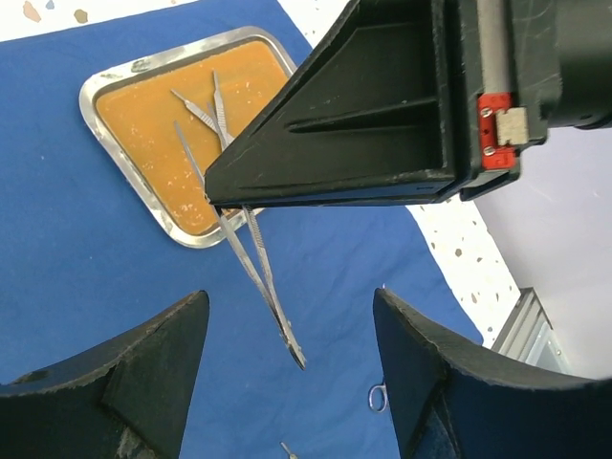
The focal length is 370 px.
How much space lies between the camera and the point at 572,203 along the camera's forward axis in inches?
23.89

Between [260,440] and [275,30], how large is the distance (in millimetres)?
482

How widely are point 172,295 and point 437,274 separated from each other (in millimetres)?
384

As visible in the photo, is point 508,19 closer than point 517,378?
No

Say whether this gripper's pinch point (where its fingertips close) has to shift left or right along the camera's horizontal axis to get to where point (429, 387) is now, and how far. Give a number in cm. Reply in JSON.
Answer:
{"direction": "right", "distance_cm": 3.5}

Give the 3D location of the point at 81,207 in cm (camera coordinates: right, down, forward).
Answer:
(-19.8, -2.2, 31.7)

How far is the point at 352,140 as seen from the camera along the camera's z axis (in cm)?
12.1

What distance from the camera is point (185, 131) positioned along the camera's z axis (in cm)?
38.1

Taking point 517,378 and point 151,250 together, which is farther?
point 151,250

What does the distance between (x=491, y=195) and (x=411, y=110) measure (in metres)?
0.650

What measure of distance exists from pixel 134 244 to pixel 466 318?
48.4 centimetres

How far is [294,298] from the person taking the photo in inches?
16.26

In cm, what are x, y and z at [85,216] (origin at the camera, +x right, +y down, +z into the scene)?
(-19.5, -1.4, 31.7)

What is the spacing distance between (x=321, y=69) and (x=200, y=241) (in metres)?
0.269

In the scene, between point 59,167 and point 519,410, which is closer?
point 519,410

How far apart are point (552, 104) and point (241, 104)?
37.8cm

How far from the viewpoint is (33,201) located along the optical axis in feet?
0.979

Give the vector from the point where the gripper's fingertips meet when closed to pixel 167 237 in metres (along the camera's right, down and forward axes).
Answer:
(-0.128, -0.020, 0.203)

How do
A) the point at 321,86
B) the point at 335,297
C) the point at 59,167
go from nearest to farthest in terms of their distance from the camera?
the point at 321,86
the point at 59,167
the point at 335,297

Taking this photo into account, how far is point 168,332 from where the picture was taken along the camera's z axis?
0.105 metres

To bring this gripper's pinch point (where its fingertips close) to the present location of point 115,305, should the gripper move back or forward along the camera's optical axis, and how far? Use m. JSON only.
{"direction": "forward", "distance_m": 0.167}

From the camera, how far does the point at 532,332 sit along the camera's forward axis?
69.6 centimetres

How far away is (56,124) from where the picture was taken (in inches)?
12.51

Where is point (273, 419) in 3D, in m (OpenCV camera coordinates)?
(-0.039, 0.188, 0.373)

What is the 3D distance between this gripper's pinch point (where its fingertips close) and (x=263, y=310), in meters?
0.252

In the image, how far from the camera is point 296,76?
0.400 feet

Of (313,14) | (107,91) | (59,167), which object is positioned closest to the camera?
(59,167)
